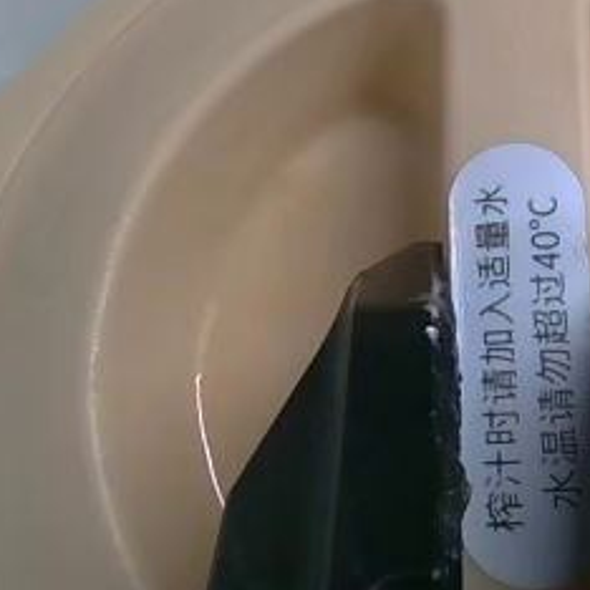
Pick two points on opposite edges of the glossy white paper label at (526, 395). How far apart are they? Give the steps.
Actual size ≈ 4.1 cm
Endpoints: (515, 144), (536, 587)
Size in pixels = √((536 - 515)² + (587 - 144)²) = 443 px
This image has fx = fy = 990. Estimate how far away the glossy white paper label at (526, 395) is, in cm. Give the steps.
Depth = focal length × actual size / size in pixels = 990 × 4.1 / 443 = 9.2 cm
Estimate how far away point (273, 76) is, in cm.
11.4
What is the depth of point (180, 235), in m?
0.111
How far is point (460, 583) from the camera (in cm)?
6.0
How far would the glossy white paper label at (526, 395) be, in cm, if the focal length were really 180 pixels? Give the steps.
Depth = focal length × actual size / size in pixels = 180 × 4.1 / 443 = 1.7 cm
